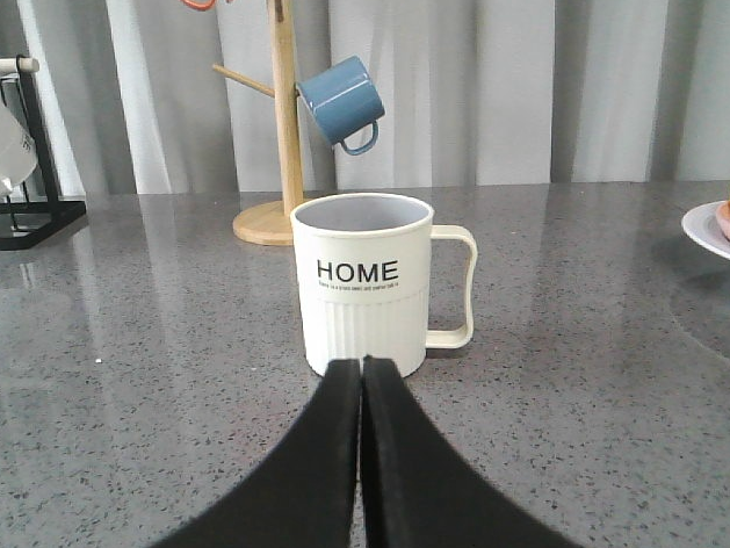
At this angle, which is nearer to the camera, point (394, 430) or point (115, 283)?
point (394, 430)

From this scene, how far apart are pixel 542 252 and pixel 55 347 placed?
402 millimetres

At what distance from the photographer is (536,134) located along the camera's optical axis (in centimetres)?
72.3

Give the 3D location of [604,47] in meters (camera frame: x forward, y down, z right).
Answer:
(0.685, -0.271, 0.285)

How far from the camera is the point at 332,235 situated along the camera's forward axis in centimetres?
29.7

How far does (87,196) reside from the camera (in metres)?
0.762

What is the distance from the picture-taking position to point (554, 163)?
757 millimetres

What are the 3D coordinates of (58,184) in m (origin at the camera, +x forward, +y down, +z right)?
(0.771, -0.121, -0.413)

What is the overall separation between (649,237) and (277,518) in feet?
1.875

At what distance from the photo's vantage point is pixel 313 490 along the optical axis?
6.9cm

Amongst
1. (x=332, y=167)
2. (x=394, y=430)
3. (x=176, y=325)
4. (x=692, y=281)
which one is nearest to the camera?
(x=394, y=430)

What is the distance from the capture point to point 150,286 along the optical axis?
48.2cm

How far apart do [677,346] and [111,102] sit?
27.95 inches

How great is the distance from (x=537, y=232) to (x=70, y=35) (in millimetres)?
606

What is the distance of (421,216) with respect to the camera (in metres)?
0.344

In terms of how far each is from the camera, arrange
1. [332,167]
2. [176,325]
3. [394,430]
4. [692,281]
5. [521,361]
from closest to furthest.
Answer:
1. [394,430]
2. [521,361]
3. [176,325]
4. [692,281]
5. [332,167]

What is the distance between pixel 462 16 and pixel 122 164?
1.598 feet

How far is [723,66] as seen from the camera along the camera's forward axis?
700 mm

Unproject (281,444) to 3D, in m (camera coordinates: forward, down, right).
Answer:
(0.082, 0.024, -0.012)

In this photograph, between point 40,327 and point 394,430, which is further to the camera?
point 40,327

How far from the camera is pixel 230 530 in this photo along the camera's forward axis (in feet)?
0.197

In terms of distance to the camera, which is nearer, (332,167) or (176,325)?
(176,325)

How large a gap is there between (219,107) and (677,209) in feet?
1.870
